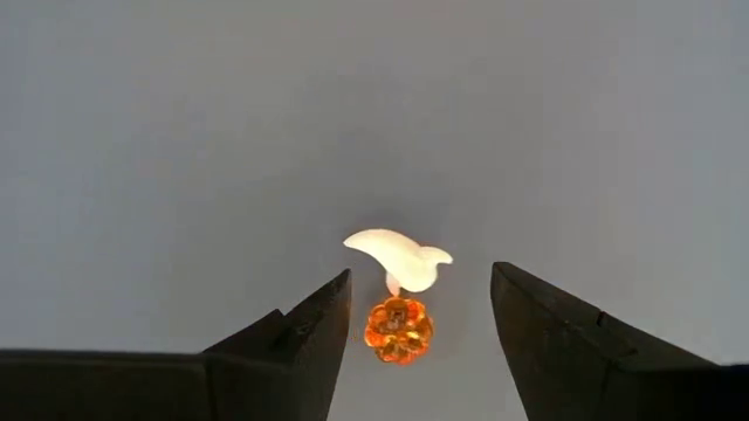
xyz of the white ghost relative to the camera, in inches, axes x right, y down, z forward. Answer: (0.3, 0.5, 4.8)
Output the position of the orange pumpkin relative to the camera: x, y, z in inches, axes x right, y down, z forward. Answer: (0.3, 1.5, 5.0)
